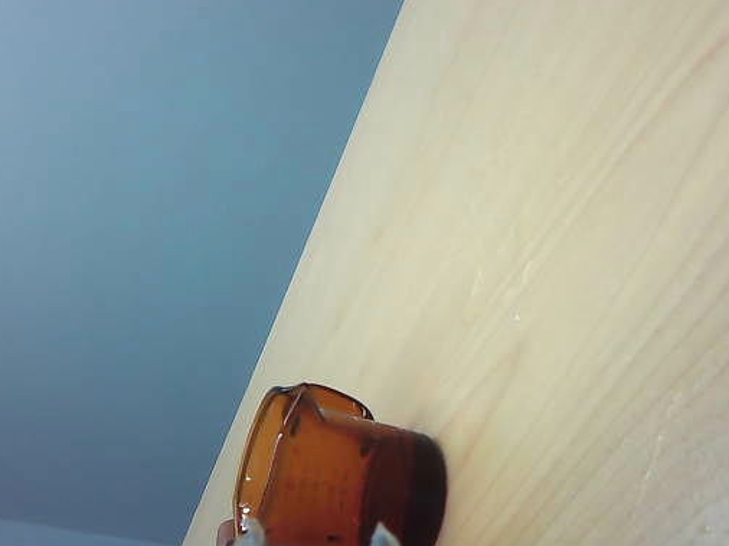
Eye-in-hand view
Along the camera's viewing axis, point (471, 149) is 11.7 in out.
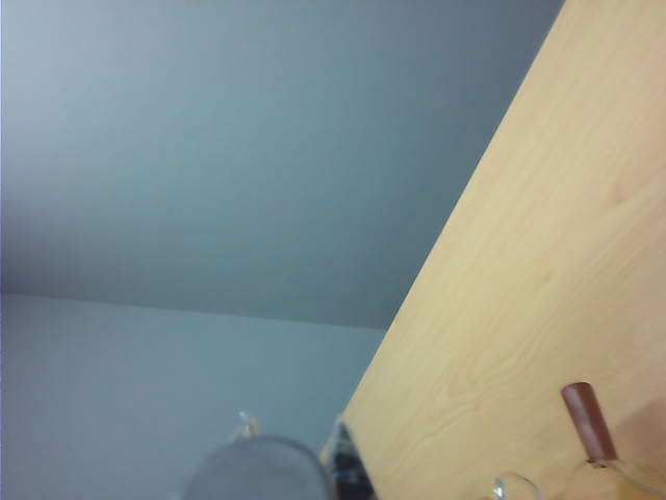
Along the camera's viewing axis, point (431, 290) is 25.2 in out.
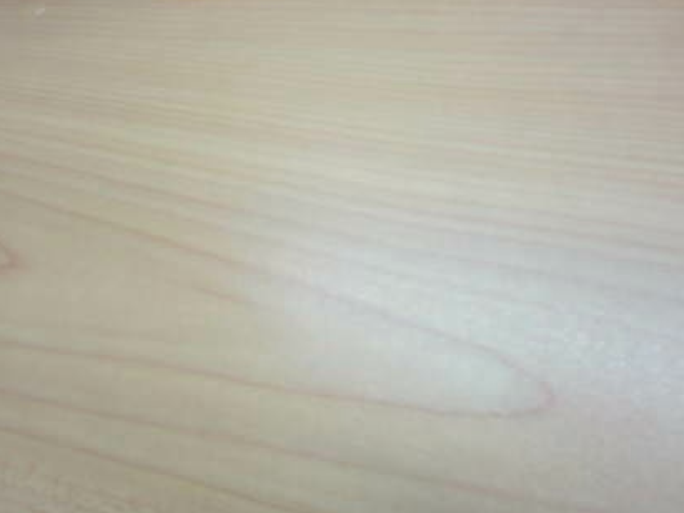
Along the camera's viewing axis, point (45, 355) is 7.5 in out.
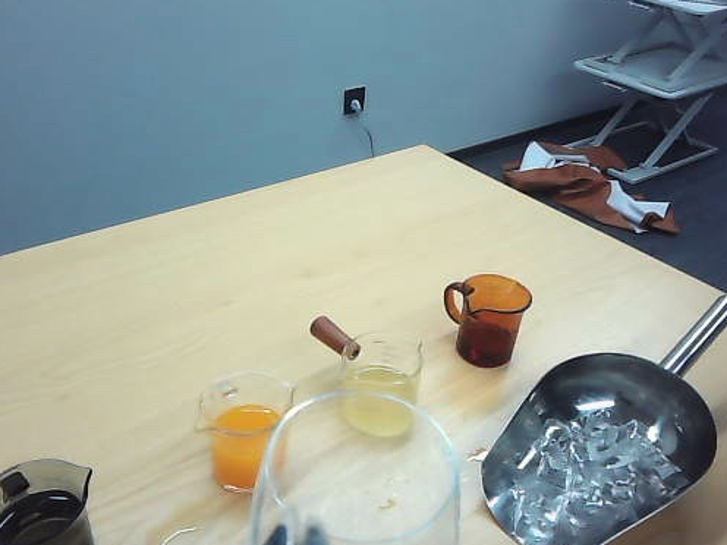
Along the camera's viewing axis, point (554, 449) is 18.4 in out.
